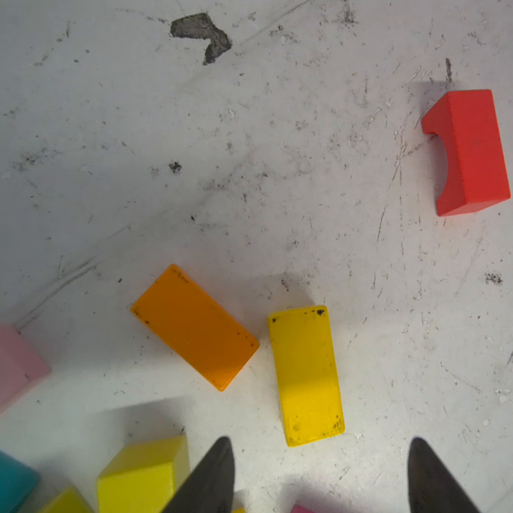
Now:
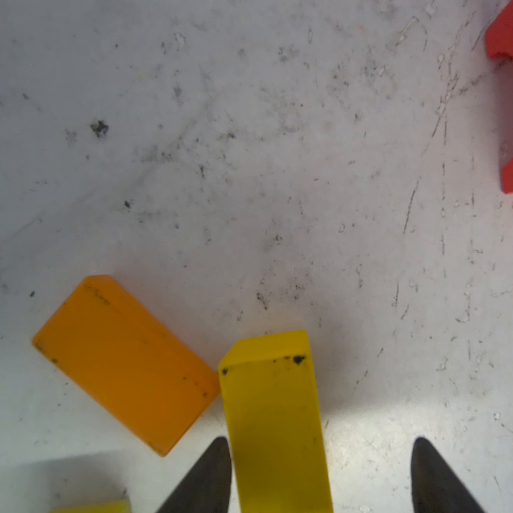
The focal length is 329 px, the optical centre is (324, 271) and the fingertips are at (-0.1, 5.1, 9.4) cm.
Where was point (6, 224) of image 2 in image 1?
[103, 230]
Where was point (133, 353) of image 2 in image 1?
[203, 316]
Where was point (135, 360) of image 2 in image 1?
[205, 320]
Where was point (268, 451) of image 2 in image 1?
[301, 372]
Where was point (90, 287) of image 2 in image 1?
[175, 270]
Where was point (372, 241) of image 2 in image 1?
[357, 245]
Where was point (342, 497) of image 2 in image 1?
[346, 416]
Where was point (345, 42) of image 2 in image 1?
[337, 120]
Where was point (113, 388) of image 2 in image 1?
[188, 341]
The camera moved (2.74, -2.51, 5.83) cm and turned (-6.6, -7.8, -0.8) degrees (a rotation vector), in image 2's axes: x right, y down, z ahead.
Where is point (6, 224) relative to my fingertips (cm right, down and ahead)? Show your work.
Same point in image 1: (103, 230)
Lens distortion: small
Corrected for the turn = (103, 230) rotated by (6.6, 7.8, 0.8) degrees = (160, 193)
Disparity in x = 160 - 6 = 154 px
Pixels from centre = 160 - 324 = -164 px
Depth = (focal length * move right - pixels from centre * move ahead) / disparity = (329 * 2.74 - (-164) * 5.83) / 154 = (901.46 - (-956.12)) / 154 = 1857.58 / 154 = 12.1 cm
Right of the camera = (x - centre x) * depth / focal length = (6 - 324) * 12.1 / 329 = -11.7 cm
Down from the camera = (y - centre y) * depth / focal length = (224 - 271) * 12.1 / 329 = -1.7 cm
Offset = (right, down, depth) - fingertips = (-11.7, -1.7, 12.1) - (-0.1, 5.1, 9.4) = (-11.6, -6.8, 2.7) cm
Between the fingers? no
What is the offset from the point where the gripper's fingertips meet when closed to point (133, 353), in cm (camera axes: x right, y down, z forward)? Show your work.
Same point in image 1: (203, 316)
Lens distortion: small
Corrected for the turn = (203, 316) rotated by (6.6, 7.8, 0.8) degrees = (252, 275)
Disparity in x = 252 - 133 = 119 px
Pixels from centre = 252 - 324 = -72 px
Depth = (focal length * move right - pixels from centre * move ahead) / disparity = (329 * 2.74 - (-72) * 5.83) / 119 = (901.46 - (-419.76)) / 119 = 1321.22 / 119 = 11.1 cm
Right of the camera ~ -6.5 cm
Down from the camera ~ 2.6 cm
Offset = (right, down, depth) - fingertips = (-6.5, 2.6, 11.1) - (-0.1, 5.1, 9.4) = (-6.4, -2.5, 1.7) cm
Between the fingers? no
